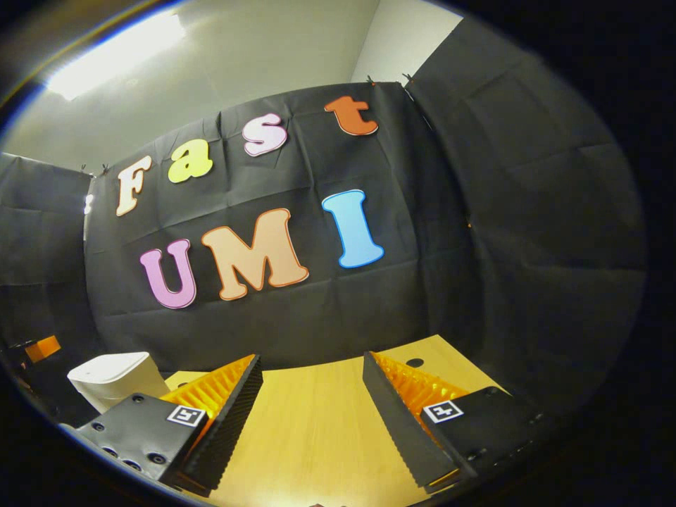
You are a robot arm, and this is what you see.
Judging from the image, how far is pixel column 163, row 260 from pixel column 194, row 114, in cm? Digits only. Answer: 141.9
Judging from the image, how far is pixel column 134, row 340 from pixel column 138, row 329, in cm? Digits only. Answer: 7.6
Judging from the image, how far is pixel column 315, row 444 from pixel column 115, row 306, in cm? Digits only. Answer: 106.3
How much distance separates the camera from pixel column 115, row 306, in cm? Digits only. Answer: 66.1
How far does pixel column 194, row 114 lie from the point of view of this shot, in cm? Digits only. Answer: 122.9
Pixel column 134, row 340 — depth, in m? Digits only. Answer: 0.673
